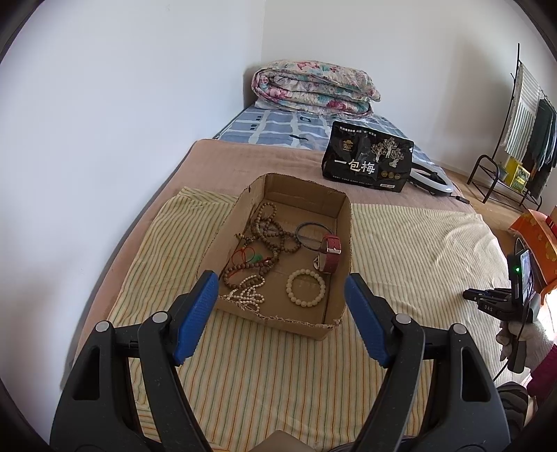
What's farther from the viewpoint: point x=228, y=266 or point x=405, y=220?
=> point x=405, y=220
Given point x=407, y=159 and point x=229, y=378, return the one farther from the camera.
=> point x=407, y=159
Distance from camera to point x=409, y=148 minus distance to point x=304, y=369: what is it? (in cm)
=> 26.1 centimetres
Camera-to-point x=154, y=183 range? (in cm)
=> 43.2 centimetres
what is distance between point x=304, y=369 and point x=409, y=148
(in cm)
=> 55.2 centimetres
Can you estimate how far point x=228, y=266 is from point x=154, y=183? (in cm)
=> 29.2 centimetres
